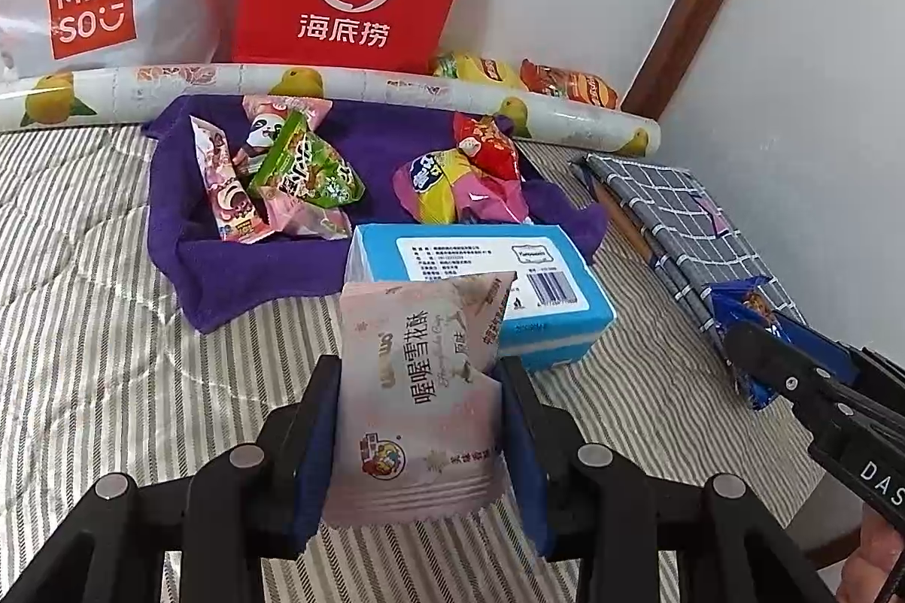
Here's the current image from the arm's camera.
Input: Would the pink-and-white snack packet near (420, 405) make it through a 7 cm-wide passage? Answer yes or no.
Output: yes
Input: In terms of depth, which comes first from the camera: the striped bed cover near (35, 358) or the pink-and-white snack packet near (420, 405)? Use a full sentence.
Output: When the striped bed cover near (35, 358) and the pink-and-white snack packet near (420, 405) are compared by distance to the camera, the closer is the pink-and-white snack packet.
